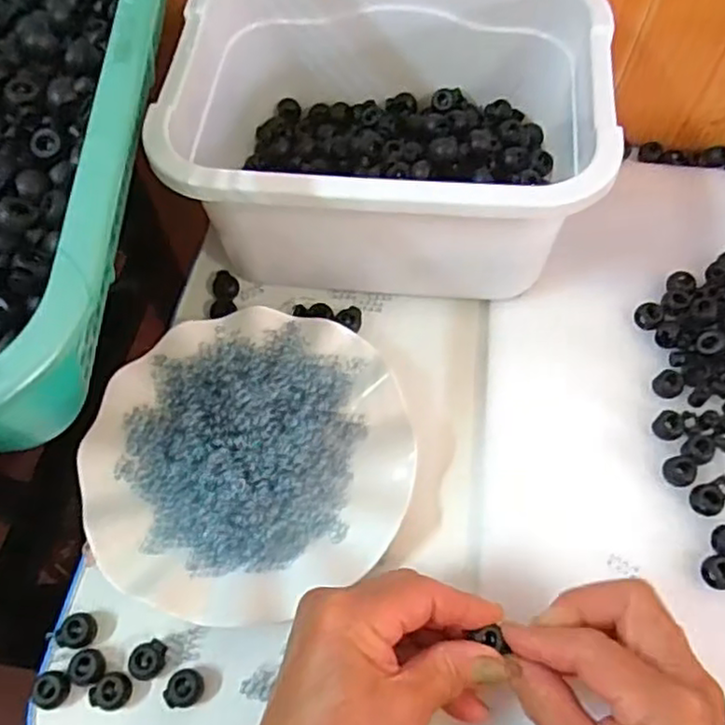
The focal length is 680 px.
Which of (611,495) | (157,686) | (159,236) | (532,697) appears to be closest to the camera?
(532,697)

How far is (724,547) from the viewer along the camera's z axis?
0.368 meters

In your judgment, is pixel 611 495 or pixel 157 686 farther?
pixel 611 495

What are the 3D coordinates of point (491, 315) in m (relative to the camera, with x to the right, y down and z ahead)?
(0.085, -0.031, 0.446)

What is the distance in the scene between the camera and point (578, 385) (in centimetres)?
42.2

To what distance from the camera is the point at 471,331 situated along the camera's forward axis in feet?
1.478

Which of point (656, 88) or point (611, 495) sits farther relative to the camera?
point (656, 88)

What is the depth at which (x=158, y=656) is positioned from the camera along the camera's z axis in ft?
1.137

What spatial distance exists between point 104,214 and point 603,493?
0.990ft

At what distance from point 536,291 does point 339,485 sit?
0.186 meters

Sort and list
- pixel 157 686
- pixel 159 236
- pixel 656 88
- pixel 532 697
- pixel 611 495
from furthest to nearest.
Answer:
1. pixel 159 236
2. pixel 656 88
3. pixel 611 495
4. pixel 157 686
5. pixel 532 697

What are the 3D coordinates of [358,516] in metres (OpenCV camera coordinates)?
(-0.002, 0.086, 0.376)

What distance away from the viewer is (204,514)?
0.365m

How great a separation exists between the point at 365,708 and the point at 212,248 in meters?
0.311

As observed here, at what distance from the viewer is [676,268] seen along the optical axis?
45.4 cm

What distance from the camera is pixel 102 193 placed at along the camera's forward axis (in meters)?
0.251

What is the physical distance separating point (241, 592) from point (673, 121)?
17.65 inches

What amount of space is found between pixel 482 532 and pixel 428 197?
0.186 metres

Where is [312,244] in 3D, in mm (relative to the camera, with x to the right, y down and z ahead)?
(-32, -75, 433)

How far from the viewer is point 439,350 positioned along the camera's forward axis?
0.444 m

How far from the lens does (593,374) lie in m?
0.424

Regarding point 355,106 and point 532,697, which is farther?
point 355,106

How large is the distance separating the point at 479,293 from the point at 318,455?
6.09 inches
